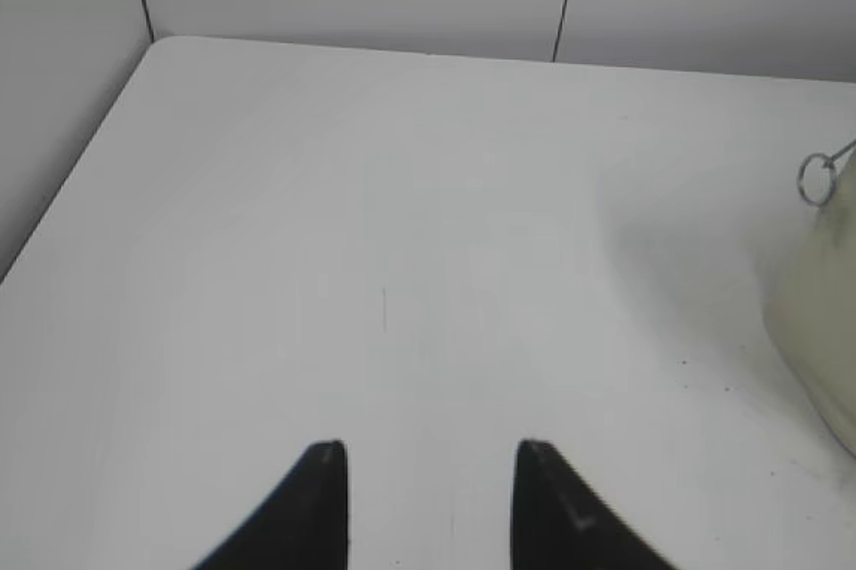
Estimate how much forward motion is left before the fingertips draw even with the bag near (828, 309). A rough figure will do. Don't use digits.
twenty-nine centimetres
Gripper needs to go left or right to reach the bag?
right
